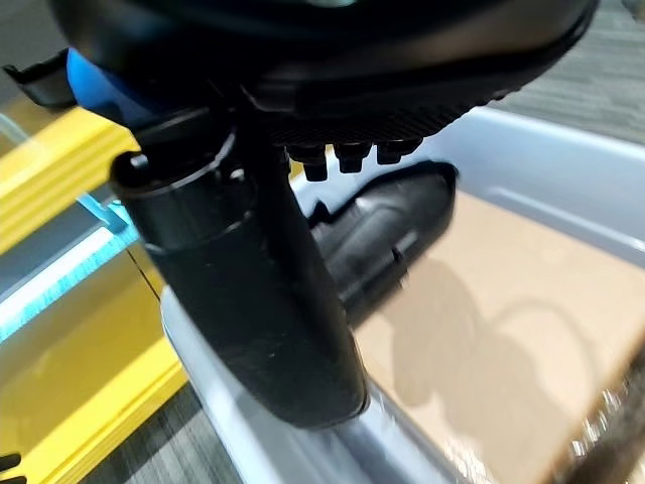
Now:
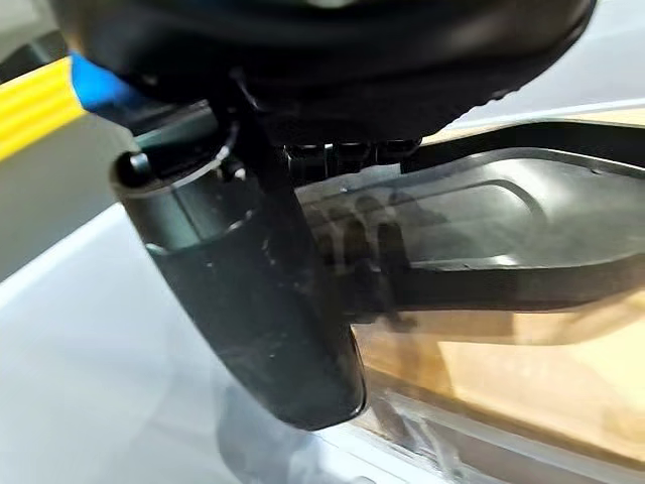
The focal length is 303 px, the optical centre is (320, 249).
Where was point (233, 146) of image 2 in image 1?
on the gripper
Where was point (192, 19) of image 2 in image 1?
on the gripper
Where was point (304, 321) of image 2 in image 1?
on the gripper
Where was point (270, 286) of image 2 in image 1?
on the gripper
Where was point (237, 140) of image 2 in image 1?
on the gripper
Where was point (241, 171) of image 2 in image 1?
on the gripper
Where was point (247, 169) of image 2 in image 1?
on the gripper
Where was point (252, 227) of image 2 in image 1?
on the gripper
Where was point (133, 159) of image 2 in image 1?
on the gripper
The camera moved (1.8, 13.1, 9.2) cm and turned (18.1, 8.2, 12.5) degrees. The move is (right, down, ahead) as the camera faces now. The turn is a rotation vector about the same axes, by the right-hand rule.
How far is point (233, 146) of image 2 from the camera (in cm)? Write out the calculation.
Same point in image 1: it moves with the camera, so can't triangulate
Depth ≈ 5.2 cm
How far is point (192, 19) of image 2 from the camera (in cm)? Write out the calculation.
Same point in image 1: it moves with the camera, so can't triangulate
Depth ≈ 4.2 cm
